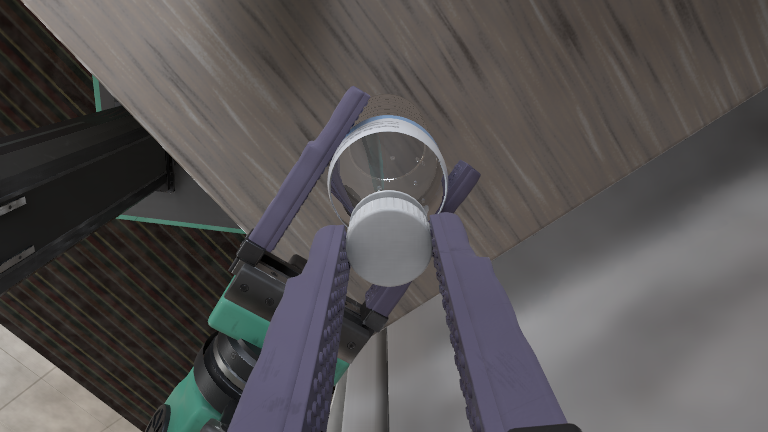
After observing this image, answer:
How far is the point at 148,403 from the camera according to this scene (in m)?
1.64

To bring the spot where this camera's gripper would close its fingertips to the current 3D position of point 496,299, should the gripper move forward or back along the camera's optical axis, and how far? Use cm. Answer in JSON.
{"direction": "back", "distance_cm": 6.1}

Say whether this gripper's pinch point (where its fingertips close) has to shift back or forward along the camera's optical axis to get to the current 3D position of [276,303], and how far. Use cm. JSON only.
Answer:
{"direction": "forward", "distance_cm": 6.8}

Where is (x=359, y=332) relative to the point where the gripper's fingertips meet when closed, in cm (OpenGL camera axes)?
(-1.6, -5.7, -7.7)

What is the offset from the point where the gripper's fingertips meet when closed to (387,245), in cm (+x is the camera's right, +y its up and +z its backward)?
(-0.1, -0.2, 1.1)

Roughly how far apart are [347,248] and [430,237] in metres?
0.03

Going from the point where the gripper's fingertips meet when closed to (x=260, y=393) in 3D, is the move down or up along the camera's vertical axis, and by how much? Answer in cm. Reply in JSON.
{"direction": "down", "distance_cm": 2.7}

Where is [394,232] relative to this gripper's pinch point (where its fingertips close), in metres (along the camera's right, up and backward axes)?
(0.002, 0.003, 0.013)

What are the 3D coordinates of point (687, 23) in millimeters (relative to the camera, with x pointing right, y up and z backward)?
(220, 140, -317)

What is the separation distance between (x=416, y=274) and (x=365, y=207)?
0.03 m

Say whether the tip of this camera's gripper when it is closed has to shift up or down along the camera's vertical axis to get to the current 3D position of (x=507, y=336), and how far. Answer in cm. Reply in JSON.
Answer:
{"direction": "down", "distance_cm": 1.7}

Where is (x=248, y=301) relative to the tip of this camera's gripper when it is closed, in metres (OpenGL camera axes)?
(-0.074, -0.037, -0.066)

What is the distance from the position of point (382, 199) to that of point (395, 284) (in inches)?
1.26

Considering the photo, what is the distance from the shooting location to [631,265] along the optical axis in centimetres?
41.9

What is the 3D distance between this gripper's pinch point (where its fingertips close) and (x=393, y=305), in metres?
0.10

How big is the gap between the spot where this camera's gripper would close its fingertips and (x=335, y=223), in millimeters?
213

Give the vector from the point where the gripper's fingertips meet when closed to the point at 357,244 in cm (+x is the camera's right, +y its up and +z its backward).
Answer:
(-1.2, -0.1, 1.1)

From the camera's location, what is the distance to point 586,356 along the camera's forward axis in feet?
1.21

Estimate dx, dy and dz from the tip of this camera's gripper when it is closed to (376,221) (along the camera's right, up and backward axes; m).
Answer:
(-0.005, 0.007, 0.015)

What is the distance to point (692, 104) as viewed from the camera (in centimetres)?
33.9
